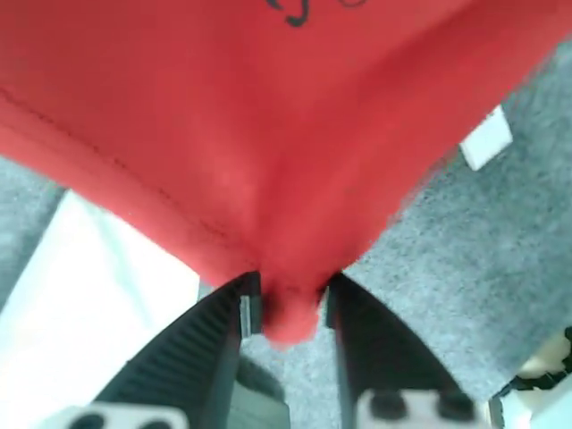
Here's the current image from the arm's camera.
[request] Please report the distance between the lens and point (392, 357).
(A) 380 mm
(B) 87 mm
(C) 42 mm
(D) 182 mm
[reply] (B)
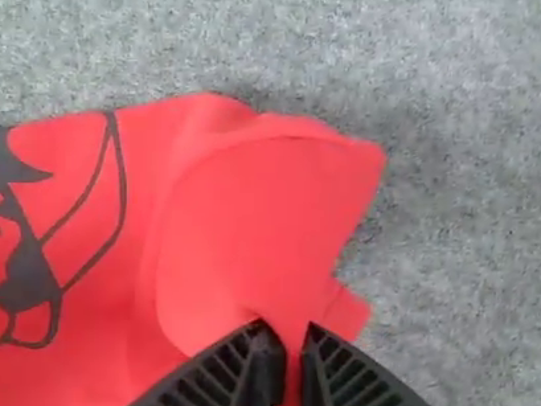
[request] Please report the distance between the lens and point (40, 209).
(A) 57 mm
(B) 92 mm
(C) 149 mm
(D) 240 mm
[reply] (D)
